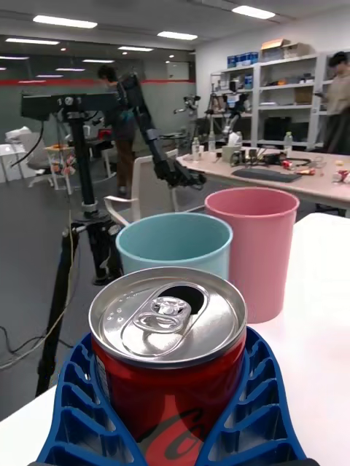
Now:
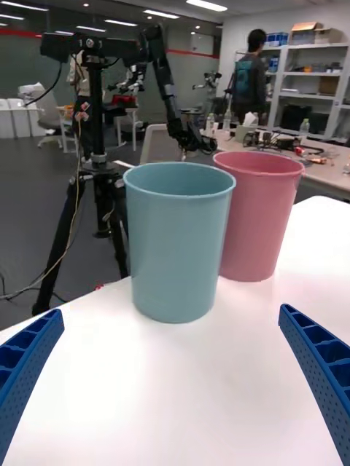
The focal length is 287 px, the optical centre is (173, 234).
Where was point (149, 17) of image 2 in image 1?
[125, 52]
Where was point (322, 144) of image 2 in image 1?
[308, 154]
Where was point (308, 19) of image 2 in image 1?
[274, 37]
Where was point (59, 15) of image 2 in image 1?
[38, 62]
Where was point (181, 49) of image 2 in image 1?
[158, 78]
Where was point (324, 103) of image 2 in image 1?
[302, 111]
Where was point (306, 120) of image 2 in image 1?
[289, 133]
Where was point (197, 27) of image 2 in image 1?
[171, 56]
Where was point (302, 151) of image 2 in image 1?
[290, 164]
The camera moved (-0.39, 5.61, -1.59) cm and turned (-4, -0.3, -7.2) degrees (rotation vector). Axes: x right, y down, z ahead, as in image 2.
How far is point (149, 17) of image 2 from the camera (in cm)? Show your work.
Same point in image 1: (125, 52)
Lens distortion: too large to triangulate
Depth ≈ 647.9 cm
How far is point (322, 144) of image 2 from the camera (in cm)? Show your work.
Same point in image 1: (308, 154)
Lens distortion: small
Corrected for the turn = (308, 154) rotated by (4, 0.3, 7.2) degrees = (323, 150)
Shift in y = 150 − 144 = 6 px, too small to triangulate
Depth ≈ 237.2 cm
